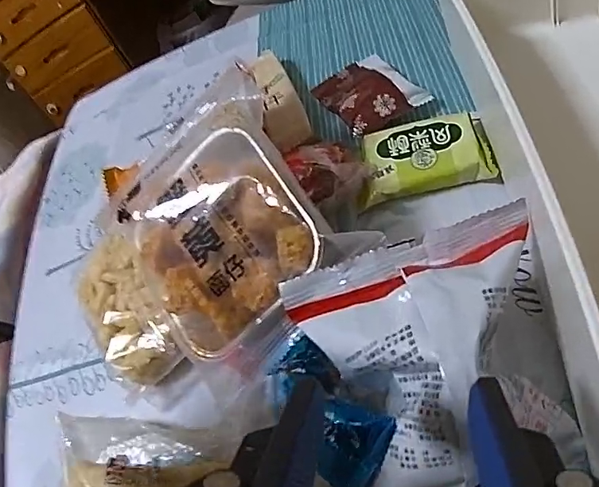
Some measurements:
Query: Estimate depth: the green snack pack at 429,157. A rough figure will do.
Result: 240 mm
Query: 220 mm: is the white bin at 554,209 farther than that from the camera?
Result: nope
Query: Let me check the distance from the dark red packet at 365,89 to the white bin at 554,209. A rough figure will do.
Result: 182 mm
Query: Looking at this photo, what's the depth of the dark red packet at 365,89? A rough figure will do.
Result: 282 mm
Query: What's the distance from my viewpoint to the blue candy wrapper at 351,442? A rough figure will do.
Result: 171 mm
